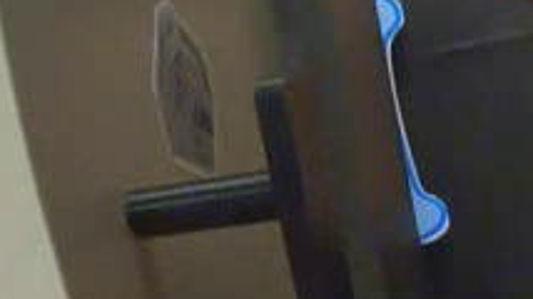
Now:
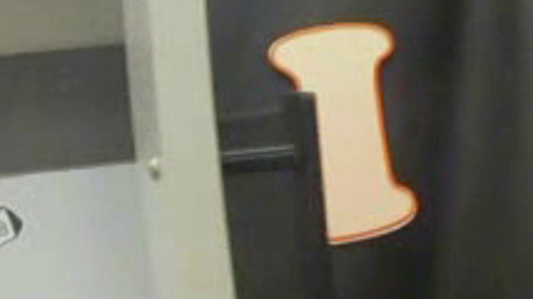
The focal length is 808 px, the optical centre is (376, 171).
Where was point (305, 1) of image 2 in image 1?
out of view
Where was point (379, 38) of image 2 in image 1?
out of view
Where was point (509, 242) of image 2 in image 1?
out of view
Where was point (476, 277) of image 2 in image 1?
out of view
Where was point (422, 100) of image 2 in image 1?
out of view
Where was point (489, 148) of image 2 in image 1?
out of view
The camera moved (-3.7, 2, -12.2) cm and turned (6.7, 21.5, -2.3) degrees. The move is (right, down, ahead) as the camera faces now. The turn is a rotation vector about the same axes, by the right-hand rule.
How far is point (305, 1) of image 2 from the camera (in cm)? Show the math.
Match in image 1: out of view, so can't triangulate
Estimated depth ≈ 100.3 cm
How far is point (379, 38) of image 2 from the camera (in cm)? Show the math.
Match in image 1: out of view, so can't triangulate
Estimated depth ≈ 103.9 cm
